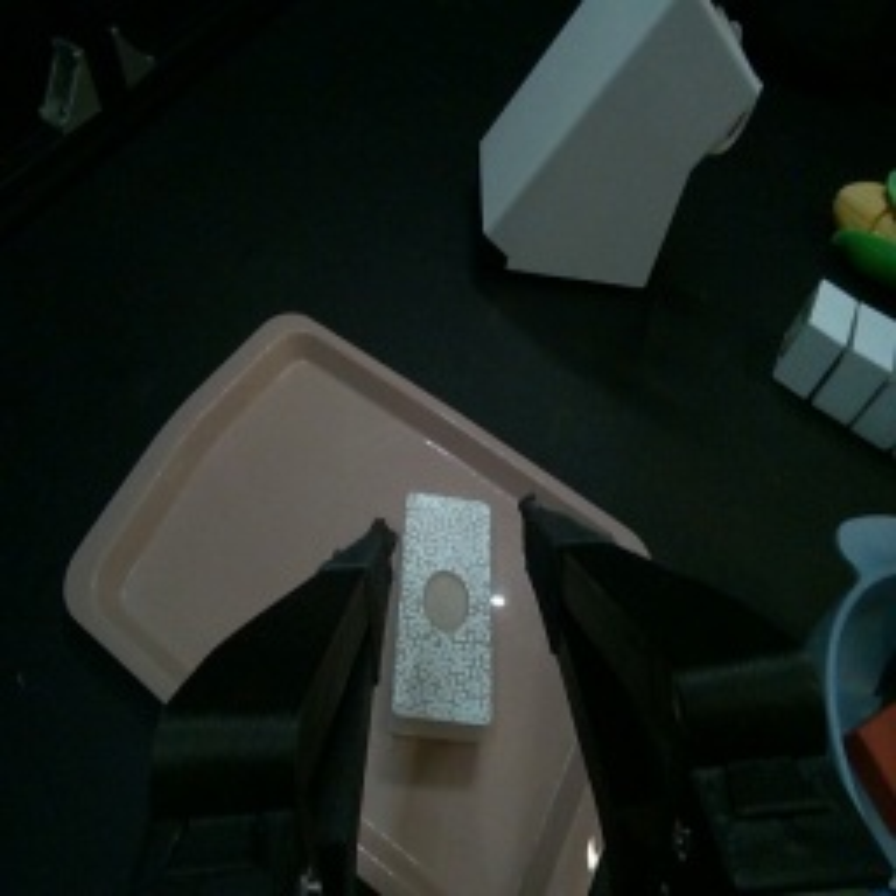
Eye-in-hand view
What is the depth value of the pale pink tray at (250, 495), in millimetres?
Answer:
248
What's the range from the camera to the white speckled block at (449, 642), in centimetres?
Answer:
20.5
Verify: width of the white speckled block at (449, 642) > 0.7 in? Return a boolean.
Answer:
True
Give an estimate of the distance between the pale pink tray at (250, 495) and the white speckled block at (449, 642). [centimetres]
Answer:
10.7
